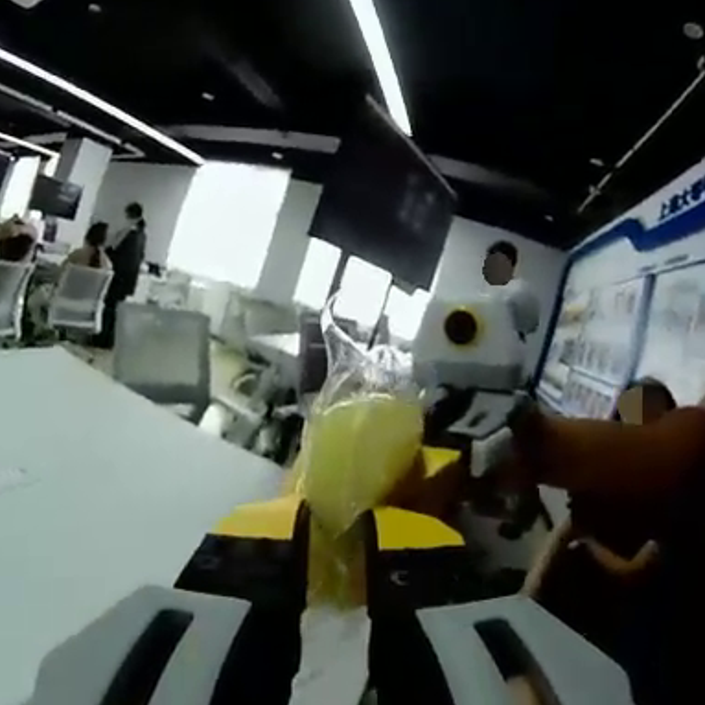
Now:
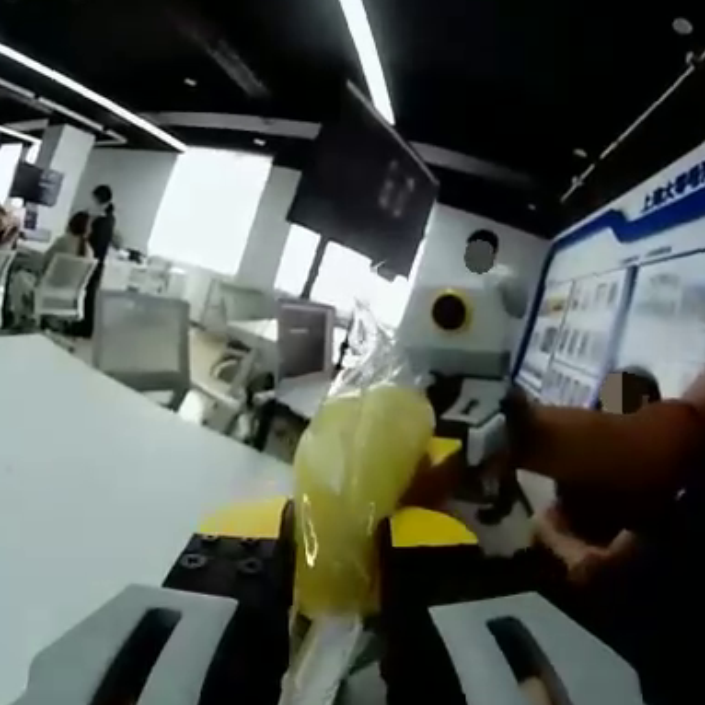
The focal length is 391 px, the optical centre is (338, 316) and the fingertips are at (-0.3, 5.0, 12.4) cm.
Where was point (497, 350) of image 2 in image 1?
[507, 363]
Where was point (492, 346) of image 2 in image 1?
[502, 360]
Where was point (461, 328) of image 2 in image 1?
[471, 342]
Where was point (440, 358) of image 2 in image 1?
[452, 371]
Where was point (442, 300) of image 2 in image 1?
[453, 315]
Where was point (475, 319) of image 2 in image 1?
[486, 333]
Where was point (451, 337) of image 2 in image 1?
[462, 351]
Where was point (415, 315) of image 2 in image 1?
[429, 329]
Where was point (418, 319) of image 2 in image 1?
[432, 333]
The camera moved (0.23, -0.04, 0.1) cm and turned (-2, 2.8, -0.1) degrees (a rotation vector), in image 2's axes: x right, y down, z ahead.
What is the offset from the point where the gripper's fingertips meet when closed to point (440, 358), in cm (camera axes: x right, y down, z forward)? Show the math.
Match in image 1: (452, 371)
Lens distortion: small
Corrected for the turn = (452, 371) rotated by (2, -2.8, 0.1) degrees = (431, 357)
Disparity in x = 431 − 440 = -9 px, too small to triangulate
Depth by eye ≈ 26.5 cm
Right of the camera ≈ 7.2 cm
Down from the camera ≈ 2.9 cm
Offset = (right, down, depth) − fingertips = (7.2, 2.9, 26.5) − (-0.3, 5.0, 12.4) = (7.5, -2.1, 14.1) cm
Is that point where the fingertips would close? no
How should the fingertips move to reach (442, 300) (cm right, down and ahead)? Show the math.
Match in image 1: (453, 315)
Lens distortion: small
Corrected for the turn = (453, 315) rotated by (2, -2.8, 0.1) degrees = (433, 302)
Disparity in x = 433 − 442 = -9 px, too small to triangulate
Depth by eye ≈ 26.0 cm
Right of the camera ≈ 7.1 cm
Down from the camera ≈ -1.0 cm
Offset = (right, down, depth) − fingertips = (7.1, -1.0, 26.0) − (-0.3, 5.0, 12.4) = (7.4, -6.0, 13.6) cm
Is that point where the fingertips would close? no
